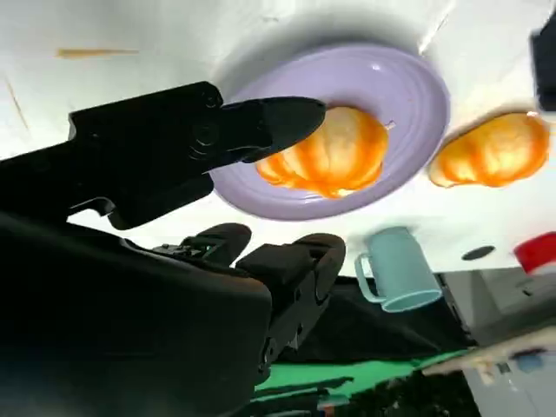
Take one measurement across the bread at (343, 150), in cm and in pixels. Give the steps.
Physical size ≈ 8.4 cm
Edge pixels: (293, 189), (381, 123)
Size in the image = √((381 − 293)² + (189 − 123)²) = 110 px
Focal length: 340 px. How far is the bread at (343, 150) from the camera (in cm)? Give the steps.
Depth = focal length × physical size / size in the image = 340 × 8.4 / 110 = 26.0 cm
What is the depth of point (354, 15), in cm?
20.5
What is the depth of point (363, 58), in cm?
22.0
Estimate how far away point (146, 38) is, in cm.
19.6
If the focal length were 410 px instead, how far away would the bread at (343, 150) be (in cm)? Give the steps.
Depth = focal length × physical size / size in the image = 410 × 8.4 / 110 = 31.3 cm
